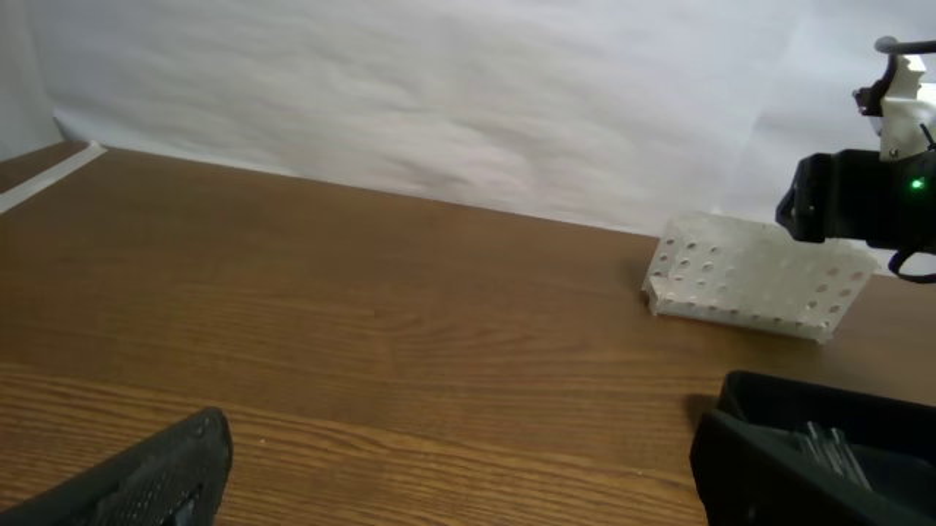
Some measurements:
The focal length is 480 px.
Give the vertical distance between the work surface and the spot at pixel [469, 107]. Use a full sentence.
Relative to the work surface, the height of the spot at pixel [469, 107] is 12.8 cm.
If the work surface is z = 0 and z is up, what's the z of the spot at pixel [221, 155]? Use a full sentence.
The spot at pixel [221, 155] is 2.1 cm above the work surface.
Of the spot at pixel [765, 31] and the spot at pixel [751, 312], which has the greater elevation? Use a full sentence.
The one that's higher is the spot at pixel [765, 31].
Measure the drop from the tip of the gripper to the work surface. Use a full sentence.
To bring its tips level with the work surface, the hand must descend 17.5 cm.
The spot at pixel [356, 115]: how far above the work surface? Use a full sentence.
Relative to the work surface, the height of the spot at pixel [356, 115] is 10.0 cm.
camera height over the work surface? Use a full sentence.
The lens's height over the work surface is 25.4 cm.
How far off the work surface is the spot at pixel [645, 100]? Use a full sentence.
The spot at pixel [645, 100] is 16.8 cm above the work surface.
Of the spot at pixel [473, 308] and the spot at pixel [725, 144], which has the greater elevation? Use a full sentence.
Of the spot at pixel [473, 308] and the spot at pixel [725, 144], the spot at pixel [725, 144] is higher.
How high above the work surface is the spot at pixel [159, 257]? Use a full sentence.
Measured up from the work surface, the spot at pixel [159, 257] is at 0.0 cm.
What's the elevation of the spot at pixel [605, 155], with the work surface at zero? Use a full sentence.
Measured up from the work surface, the spot at pixel [605, 155] is at 9.7 cm.
